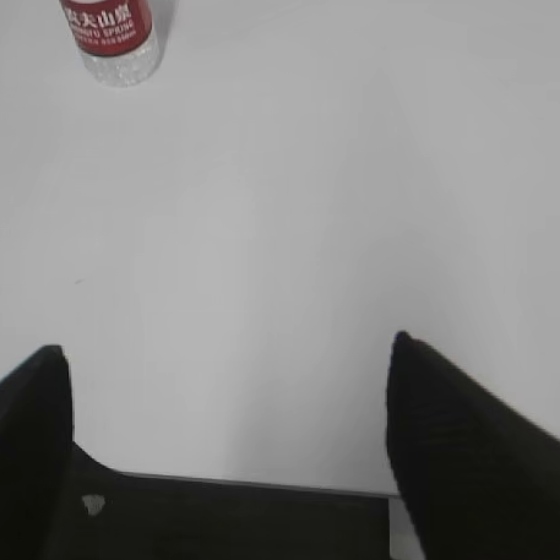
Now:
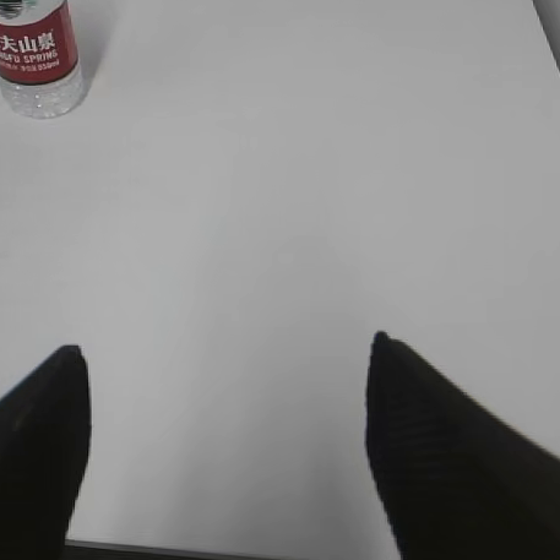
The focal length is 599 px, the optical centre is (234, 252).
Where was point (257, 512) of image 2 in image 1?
[344, 451]
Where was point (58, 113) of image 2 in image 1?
[138, 80]
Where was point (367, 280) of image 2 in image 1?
[444, 231]
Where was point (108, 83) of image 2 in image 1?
[181, 45]
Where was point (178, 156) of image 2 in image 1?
[253, 115]
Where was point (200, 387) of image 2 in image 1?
[286, 340]
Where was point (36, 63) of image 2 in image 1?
[114, 35]
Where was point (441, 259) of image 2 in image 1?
[522, 205]
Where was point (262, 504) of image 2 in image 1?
[348, 444]
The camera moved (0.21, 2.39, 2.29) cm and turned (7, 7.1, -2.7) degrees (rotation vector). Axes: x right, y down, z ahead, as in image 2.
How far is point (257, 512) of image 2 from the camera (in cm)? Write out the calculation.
In image 1: (344, 451)
Lens distortion: small
Corrected for the turn = (344, 451) rotated by (-7, -7.1, 2.7) degrees = (261, 536)
Disparity in y = 536 - 512 = 24 px
Pixels from centre = 536 - 252 = 284 px
Depth = (focal length * move down - pixels from centre * move ahead) / disparity = (599 * 2.39 - 284 * 2.29) / 24 = (1431.61 - 650.36) / 24 = 781.25 / 24 = 32.6 cm
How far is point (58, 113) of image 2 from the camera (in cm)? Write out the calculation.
In image 1: (138, 80)
Lens distortion: small
Corrected for the turn = (138, 80) rotated by (-7, -7.1, 2.7) degrees = (70, 147)
Disparity in y = 147 - 113 = 34 px
Pixels from centre = 147 - 252 = -105 px
Depth = (focal length * move down - pixels from centre * move ahead) / disparity = (599 * 2.39 - (-105) * 2.29) / 34 = (1431.61 - (-240.45)) / 34 = 1672.06 / 34 = 49.2 cm
